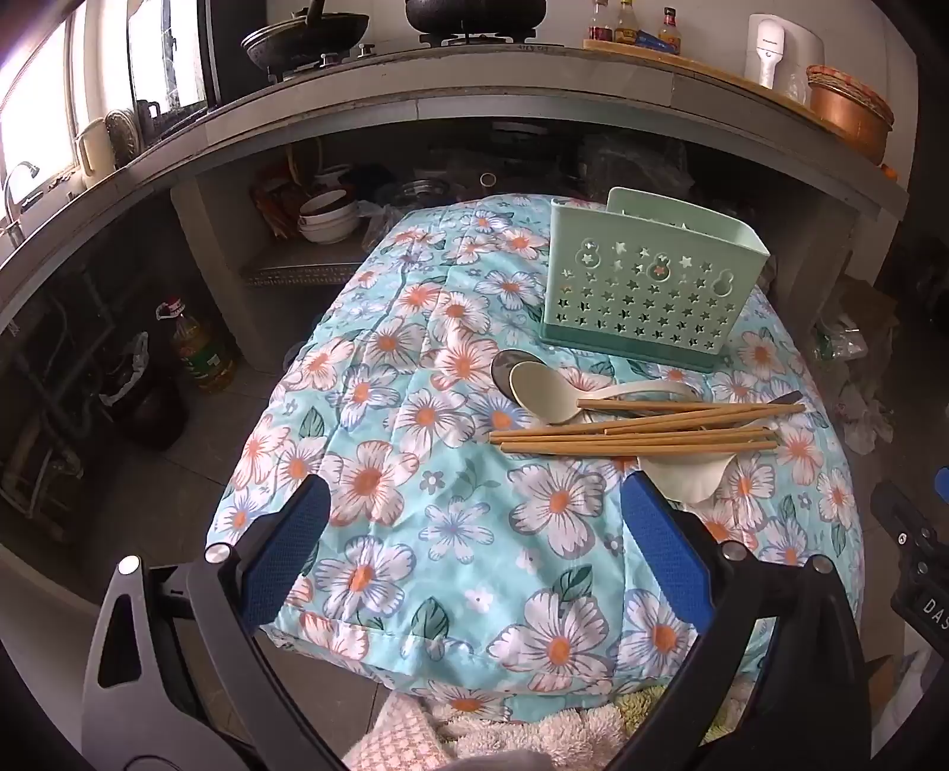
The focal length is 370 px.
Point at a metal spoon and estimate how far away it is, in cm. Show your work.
Position in the image: (506, 368)
Endpoints: (498, 390), (525, 351)
Apparent size = √((525 − 498)² + (390 − 351)²) = 47 px
Real size ≈ 4.0 cm
Depth = focal length × real size ÷ apparent size = 370 × 4.0 ÷ 47 = 31.5 cm
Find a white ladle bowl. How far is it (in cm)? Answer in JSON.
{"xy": [690, 477], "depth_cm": 24.1}
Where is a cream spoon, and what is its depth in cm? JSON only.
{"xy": [543, 391], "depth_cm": 28.7}
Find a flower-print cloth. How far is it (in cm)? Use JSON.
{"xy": [444, 522], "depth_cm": 22.4}
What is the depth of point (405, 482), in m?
0.245
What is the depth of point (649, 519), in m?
0.091
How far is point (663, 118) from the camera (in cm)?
39.9
